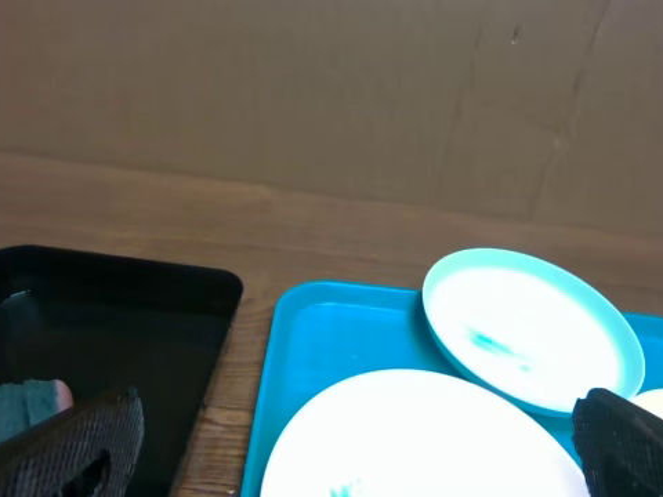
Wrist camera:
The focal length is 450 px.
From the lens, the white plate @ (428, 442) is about 28.4 centimetres away.
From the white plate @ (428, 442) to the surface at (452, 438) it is 1.7 centimetres.
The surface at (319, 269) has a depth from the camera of 44.9 centimetres.
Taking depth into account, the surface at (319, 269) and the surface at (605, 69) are 44.0 centimetres apart.
